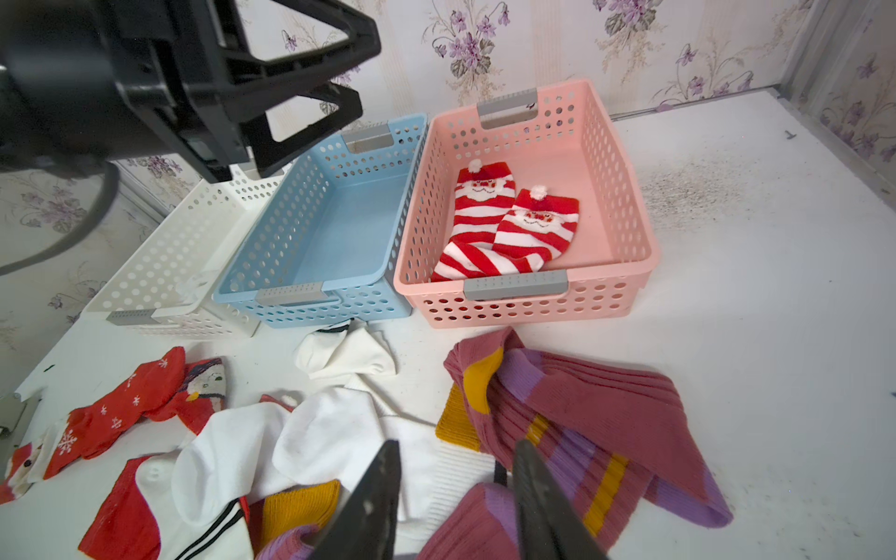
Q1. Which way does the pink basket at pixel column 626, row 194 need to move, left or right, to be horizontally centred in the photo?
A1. left

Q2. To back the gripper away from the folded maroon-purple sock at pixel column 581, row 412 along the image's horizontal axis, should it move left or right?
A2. left

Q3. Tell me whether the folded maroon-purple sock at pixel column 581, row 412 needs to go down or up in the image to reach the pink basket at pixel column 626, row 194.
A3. up

